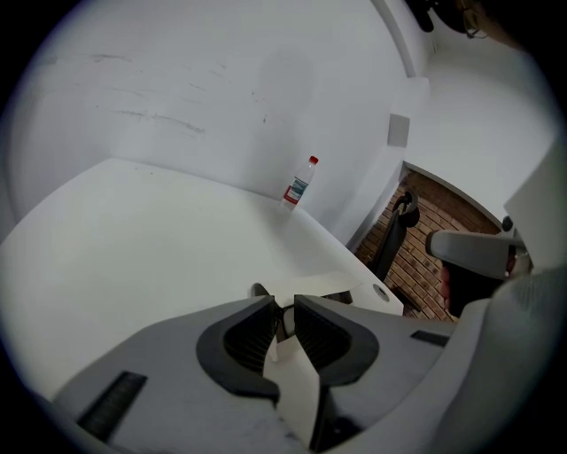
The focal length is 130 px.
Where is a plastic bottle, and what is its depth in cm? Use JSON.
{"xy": [302, 178], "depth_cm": 47.9}
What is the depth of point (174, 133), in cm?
27.5
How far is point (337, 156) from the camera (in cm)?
62.9
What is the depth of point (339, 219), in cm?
99.6
